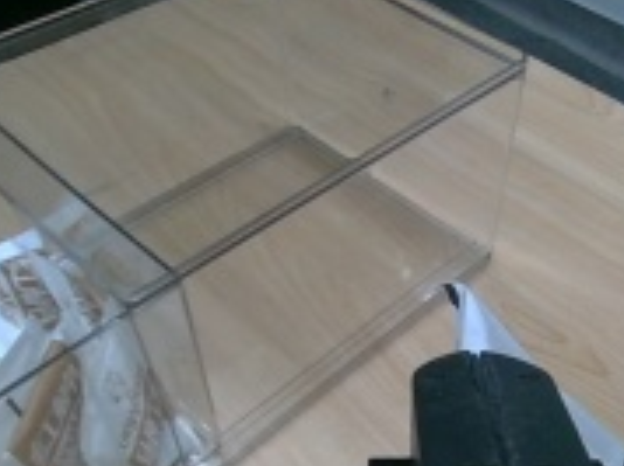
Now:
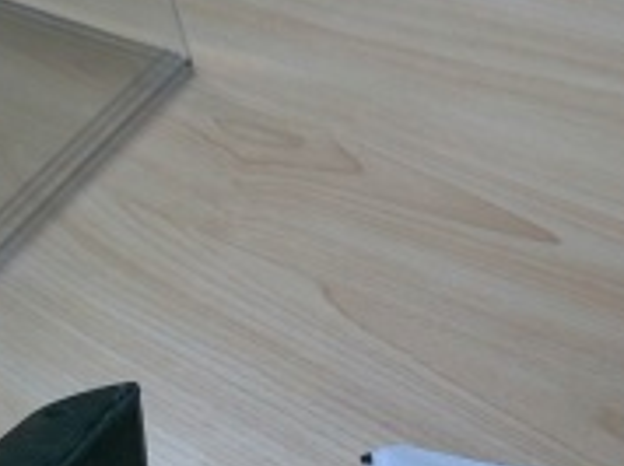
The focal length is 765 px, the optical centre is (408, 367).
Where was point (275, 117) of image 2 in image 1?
[547, 314]
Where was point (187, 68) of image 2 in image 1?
[487, 258]
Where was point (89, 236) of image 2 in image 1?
[403, 374]
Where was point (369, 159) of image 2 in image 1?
[614, 367]
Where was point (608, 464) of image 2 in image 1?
out of view
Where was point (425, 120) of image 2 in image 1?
out of view
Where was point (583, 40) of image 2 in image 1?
out of view
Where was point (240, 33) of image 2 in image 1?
[526, 236]
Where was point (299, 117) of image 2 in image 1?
[565, 319]
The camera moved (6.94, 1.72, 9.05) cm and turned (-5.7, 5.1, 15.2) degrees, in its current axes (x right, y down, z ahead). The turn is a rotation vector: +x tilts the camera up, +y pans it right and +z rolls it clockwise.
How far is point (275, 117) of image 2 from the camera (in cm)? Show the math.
Same point in image 1: (547, 314)
Lens distortion: small
Without the rotation = (547, 314) rotated by (5.7, -5.1, -15.2) degrees = (451, 213)
Shift in x = 451 - 275 = 176 px
Pixels from centre = 451 - 408 = 43 px
Depth = (focal length · move right - pixels from centre · move ahead) / shift = (765 · 6.94 - 43 · 9.05) / 176 = (5309.1 - 389.15) / 176 = 4919.95 / 176 = 28.0 cm
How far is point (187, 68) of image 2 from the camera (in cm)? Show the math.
Same point in image 1: (487, 258)
Lens distortion: small
Without the rotation = (487, 258) rotated by (5.7, -5.1, -15.2) degrees = (378, 172)
Shift in x = 378 - 187 = 191 px
Pixels from centre = 378 - 408 = -30 px
Depth = (focal length · move right - pixels from centre · move ahead) / shift = (765 · 6.94 - (-30) · 9.05) / 191 = (5309.1 - (-271.5)) / 191 = 5580.6 / 191 = 29.2 cm
